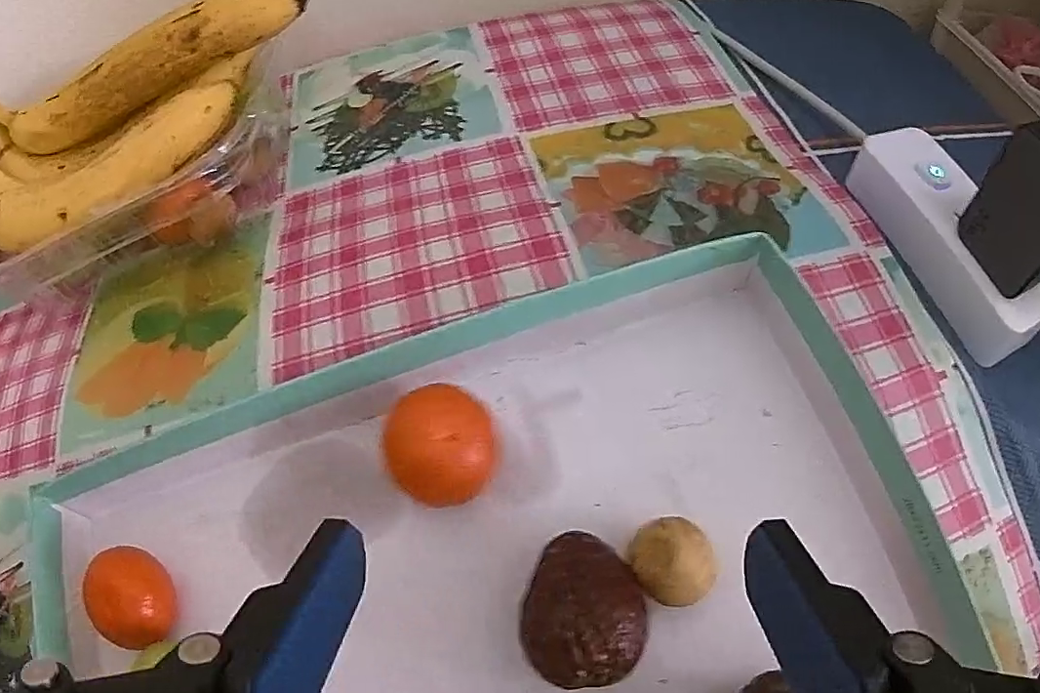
The tangerine at (442, 446): how wide? Give it in cm.
=> about 3.3 cm
The white tray at (697, 388) or the tangerine at (442, 446), which one's closer?
=> the tangerine
